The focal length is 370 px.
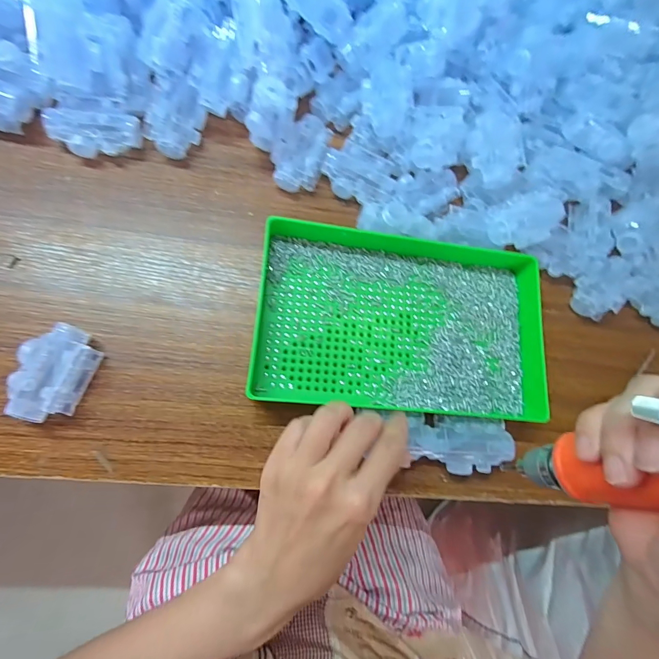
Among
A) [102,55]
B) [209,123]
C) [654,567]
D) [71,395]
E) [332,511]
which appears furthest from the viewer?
[209,123]

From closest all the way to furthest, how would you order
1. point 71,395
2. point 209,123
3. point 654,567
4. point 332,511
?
1. point 654,567
2. point 332,511
3. point 71,395
4. point 209,123

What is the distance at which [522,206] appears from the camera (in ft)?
1.050

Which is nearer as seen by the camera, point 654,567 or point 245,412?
point 654,567

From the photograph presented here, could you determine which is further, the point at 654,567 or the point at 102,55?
the point at 102,55

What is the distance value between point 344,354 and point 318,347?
0.023 metres

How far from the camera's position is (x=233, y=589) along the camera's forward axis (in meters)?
0.219

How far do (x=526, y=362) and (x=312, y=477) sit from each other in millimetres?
225

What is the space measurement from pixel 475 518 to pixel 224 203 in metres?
0.689

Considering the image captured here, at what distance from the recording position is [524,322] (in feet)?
1.113

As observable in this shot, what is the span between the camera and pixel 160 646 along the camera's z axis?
0.691 ft

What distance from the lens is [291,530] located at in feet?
0.709

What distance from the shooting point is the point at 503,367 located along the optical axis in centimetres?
33.6

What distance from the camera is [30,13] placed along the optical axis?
0.273 m

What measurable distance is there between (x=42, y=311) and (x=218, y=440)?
0.173 meters

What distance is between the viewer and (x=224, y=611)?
0.215 m

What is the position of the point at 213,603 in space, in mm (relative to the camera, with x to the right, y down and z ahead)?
(-68, 160, 217)

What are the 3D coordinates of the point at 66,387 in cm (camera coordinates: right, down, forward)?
(-18.7, 4.1, 26.5)

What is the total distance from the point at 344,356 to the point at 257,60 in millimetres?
255

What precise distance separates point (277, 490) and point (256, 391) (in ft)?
0.290

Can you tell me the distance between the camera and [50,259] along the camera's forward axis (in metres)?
0.304

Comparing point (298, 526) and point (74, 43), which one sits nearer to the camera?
point (298, 526)

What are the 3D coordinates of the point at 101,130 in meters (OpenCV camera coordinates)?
(-0.192, -0.167, 0.312)
